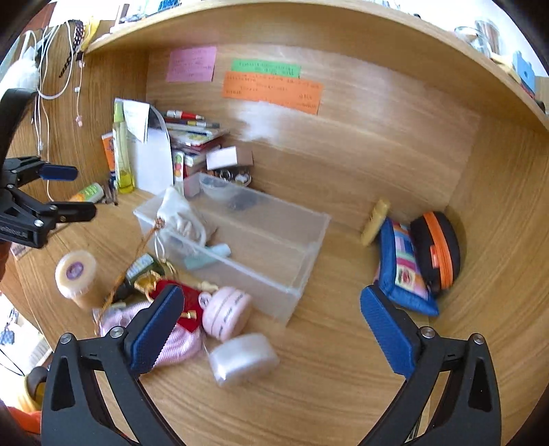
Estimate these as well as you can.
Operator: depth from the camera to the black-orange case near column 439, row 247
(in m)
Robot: 0.242 meters
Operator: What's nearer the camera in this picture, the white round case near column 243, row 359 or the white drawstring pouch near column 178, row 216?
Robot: The white round case
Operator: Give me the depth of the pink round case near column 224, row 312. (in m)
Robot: 0.189 meters
